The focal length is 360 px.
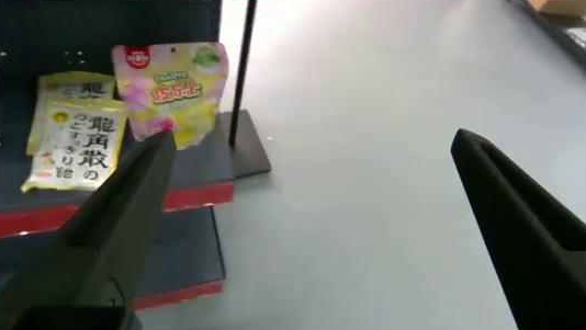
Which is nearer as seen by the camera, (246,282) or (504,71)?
(246,282)

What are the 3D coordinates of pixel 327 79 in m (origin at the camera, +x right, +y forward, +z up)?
(0.165, 1.709, 0.407)

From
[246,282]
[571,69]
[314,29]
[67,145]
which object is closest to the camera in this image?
[67,145]

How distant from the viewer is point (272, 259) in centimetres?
115.8

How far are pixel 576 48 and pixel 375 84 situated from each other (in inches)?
62.01

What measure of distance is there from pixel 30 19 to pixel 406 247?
4.093 ft

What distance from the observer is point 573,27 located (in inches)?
97.37

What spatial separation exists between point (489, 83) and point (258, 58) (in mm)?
1313

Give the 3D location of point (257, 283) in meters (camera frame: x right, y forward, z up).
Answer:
(-0.108, 1.105, -0.362)

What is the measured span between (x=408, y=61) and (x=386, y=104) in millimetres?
399

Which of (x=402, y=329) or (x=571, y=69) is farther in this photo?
(x=571, y=69)

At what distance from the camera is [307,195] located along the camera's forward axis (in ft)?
4.365

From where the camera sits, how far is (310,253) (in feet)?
3.957

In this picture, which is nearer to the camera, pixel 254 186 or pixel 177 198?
pixel 177 198

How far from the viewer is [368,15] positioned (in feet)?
6.895

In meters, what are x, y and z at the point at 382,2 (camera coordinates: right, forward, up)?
(0.556, 2.219, 1.009)

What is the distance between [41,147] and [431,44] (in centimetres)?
206.4

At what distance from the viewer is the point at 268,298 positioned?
1.090 metres

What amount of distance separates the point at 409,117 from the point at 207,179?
1297 millimetres

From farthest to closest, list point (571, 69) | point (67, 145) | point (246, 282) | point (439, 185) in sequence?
point (571, 69) → point (439, 185) → point (246, 282) → point (67, 145)

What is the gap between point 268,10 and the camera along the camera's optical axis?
74.18 inches

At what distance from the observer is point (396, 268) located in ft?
4.130

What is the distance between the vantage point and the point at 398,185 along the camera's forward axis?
1469 mm
